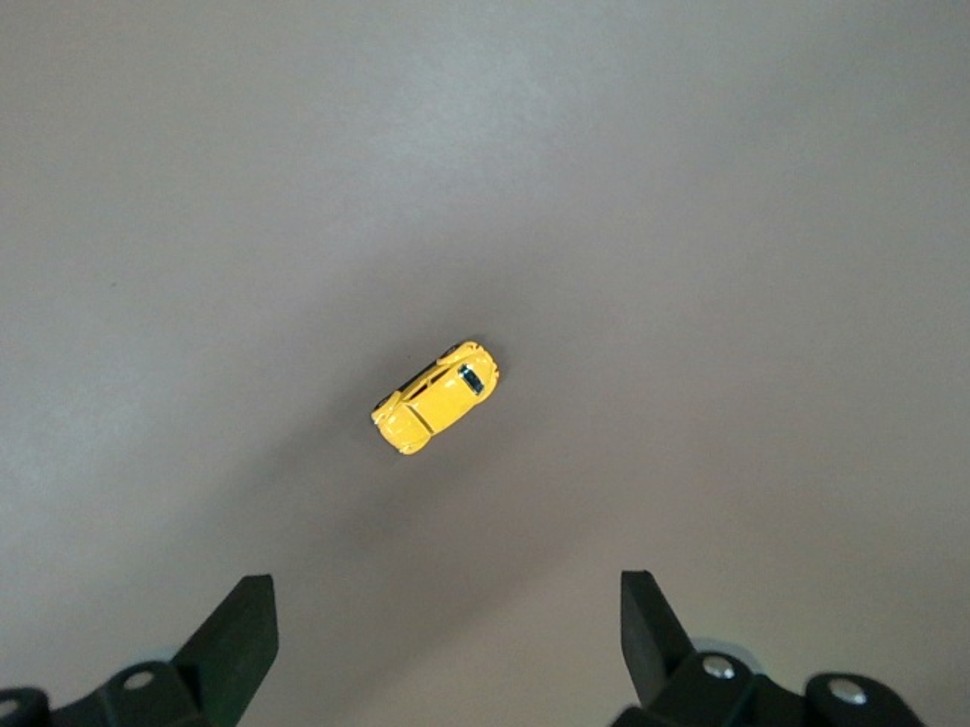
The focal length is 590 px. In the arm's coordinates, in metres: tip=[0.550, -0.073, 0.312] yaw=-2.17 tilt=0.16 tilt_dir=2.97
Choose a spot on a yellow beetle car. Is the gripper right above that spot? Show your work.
Yellow beetle car: at (459, 379)
Where the gripper would land: (445, 339)
Offset right in the image ≈ 0.011 m
Offset up in the image ≈ -0.027 m
Image right, in the arm's axes = (cos(yaw), sin(yaw)) = (cos(-2.17), sin(-2.17)) = (-0.564, -0.826)
Image up, in the arm's axes = (-sin(yaw), cos(yaw)) = (0.826, -0.564)
Move = offset right × image right + offset up × image up = 0.011 × (-0.564, -0.826) + (-0.027) × (0.826, -0.564) = (-0.029, 0.006) m
New position = tip + move = (0.550, -0.073) + (-0.029, 0.006) = (0.521, -0.067) m
Distance to move = √((-0.029)² + 0.006²) = 0.030 m
Lined up (within 0.02 m)? 0.030 ≥ 0.02, so no
